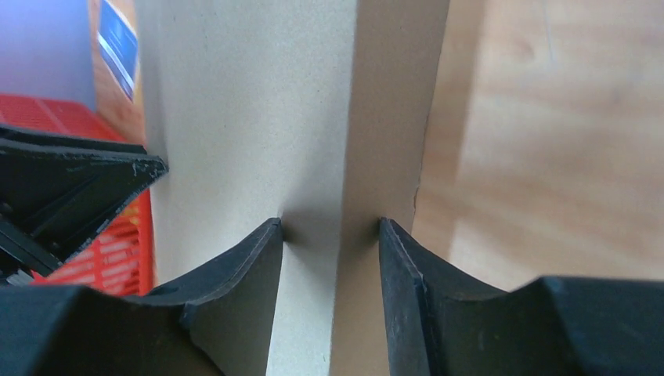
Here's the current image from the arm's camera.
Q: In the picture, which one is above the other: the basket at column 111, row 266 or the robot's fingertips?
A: the robot's fingertips
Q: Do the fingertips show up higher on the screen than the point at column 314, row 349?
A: yes
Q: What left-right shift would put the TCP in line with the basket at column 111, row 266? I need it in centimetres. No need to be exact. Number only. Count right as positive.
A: -25
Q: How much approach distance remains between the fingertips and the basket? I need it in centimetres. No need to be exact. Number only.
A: 10
